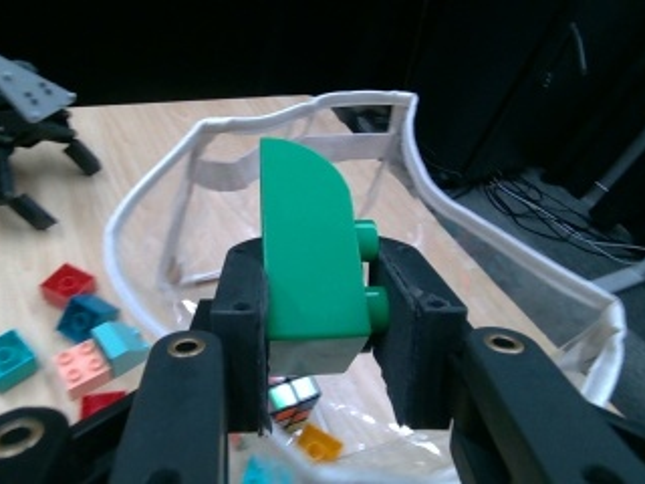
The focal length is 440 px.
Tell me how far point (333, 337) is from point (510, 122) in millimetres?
1728

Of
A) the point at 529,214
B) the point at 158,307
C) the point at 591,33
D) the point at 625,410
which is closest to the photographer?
the point at 158,307

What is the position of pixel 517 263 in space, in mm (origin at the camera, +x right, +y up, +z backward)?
(103, -11, -244)

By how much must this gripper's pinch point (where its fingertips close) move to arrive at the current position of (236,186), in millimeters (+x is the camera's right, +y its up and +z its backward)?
(-57, 44, -182)

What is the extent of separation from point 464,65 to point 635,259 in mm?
1077

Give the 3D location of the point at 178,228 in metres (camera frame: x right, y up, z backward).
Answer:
(-0.109, 0.010, -0.322)

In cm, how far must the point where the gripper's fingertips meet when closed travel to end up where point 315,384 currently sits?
22.5

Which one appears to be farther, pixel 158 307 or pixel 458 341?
pixel 158 307

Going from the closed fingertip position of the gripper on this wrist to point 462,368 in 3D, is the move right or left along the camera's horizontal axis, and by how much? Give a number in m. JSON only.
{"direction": "right", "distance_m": 0.024}

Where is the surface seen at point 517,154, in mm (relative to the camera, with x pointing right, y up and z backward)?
(797, 362, -1883)

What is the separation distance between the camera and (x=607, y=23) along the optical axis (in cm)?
148.2

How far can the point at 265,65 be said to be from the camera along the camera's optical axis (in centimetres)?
145.2

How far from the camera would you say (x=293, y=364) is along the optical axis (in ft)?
0.309

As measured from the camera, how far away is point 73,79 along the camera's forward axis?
1.096 m

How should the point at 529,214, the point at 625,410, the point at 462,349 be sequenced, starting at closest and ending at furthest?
the point at 462,349
the point at 625,410
the point at 529,214

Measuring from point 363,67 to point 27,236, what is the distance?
142.1cm

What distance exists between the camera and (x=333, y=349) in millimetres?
90

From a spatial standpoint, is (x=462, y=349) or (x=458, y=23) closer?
(x=462, y=349)

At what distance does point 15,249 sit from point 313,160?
0.393 m

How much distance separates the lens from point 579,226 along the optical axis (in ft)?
6.367

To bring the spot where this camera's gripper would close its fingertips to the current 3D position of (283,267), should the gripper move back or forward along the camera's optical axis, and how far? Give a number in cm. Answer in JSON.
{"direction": "back", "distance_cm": 2.2}

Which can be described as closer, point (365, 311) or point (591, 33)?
point (365, 311)

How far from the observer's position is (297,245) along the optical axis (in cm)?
9.4

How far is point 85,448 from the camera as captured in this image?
0.191 ft

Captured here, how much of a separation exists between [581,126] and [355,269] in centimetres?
222.0

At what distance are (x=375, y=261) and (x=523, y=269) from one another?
17.2 centimetres

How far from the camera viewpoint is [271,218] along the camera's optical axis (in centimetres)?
9.7
